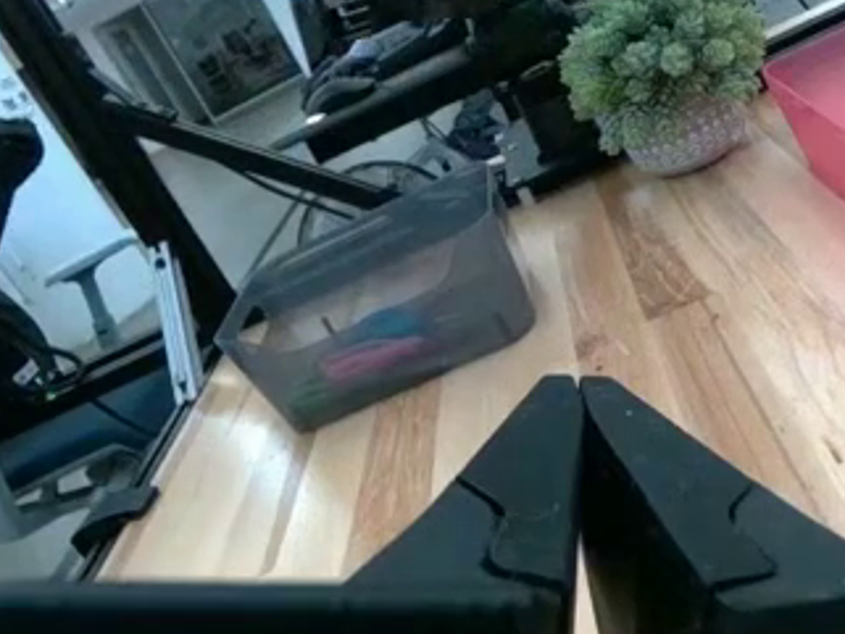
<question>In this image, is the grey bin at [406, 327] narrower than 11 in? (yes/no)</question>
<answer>yes</answer>
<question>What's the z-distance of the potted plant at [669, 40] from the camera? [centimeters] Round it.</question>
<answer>57 cm</answer>
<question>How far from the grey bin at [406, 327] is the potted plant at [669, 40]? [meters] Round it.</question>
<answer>0.26 m</answer>
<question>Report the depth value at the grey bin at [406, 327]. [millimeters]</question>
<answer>531 mm</answer>
